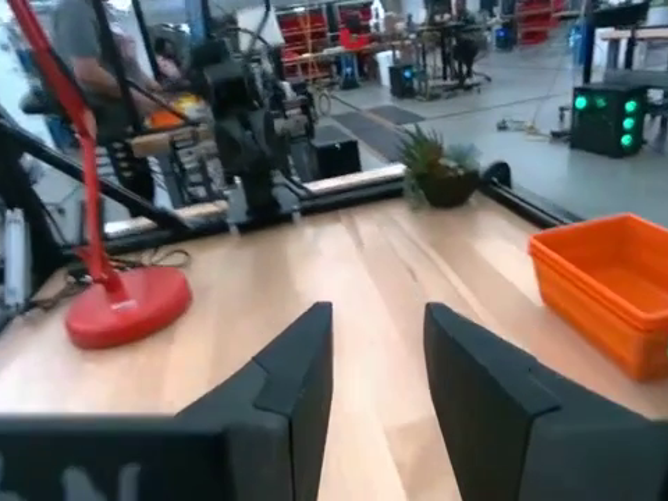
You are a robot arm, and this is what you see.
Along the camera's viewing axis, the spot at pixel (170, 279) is 0.579 metres out.
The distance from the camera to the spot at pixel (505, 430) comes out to 0.067 metres.
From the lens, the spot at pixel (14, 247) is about 0.691 metres away.
